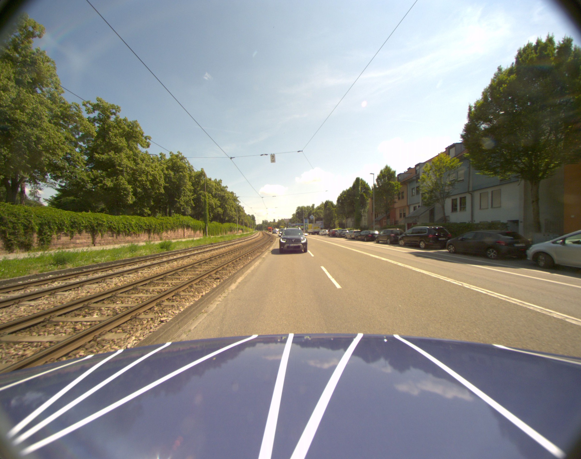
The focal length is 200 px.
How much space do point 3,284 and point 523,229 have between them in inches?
1084

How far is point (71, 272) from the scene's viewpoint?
7493mm

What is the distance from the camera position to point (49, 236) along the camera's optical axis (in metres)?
13.4

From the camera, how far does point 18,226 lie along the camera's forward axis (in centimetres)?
1179

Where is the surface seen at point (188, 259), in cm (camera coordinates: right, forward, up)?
(-577, 1145, -157)

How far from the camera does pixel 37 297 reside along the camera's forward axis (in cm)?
536

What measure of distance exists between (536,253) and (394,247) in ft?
31.4

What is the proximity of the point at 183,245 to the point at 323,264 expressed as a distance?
44.4ft

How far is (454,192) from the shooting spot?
22.0 metres

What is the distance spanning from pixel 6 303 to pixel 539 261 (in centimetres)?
1729

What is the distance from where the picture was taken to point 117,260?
9952mm

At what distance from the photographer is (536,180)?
12.6 m

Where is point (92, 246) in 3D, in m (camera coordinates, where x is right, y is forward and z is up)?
(-16.16, 16.59, -1.16)

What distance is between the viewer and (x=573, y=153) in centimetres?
1084

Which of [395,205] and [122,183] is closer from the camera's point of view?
[122,183]

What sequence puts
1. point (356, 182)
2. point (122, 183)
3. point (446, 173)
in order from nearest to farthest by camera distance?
point (122, 183), point (446, 173), point (356, 182)

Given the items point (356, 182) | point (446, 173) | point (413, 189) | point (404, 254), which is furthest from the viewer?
point (356, 182)

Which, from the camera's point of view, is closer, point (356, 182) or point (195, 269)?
point (195, 269)

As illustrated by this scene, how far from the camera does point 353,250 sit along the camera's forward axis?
14.8m

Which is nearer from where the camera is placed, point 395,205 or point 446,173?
point 446,173

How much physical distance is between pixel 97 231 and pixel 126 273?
1397cm

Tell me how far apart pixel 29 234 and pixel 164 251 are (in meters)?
7.67

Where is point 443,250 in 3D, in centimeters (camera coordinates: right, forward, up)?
(1165, 1568, -139)
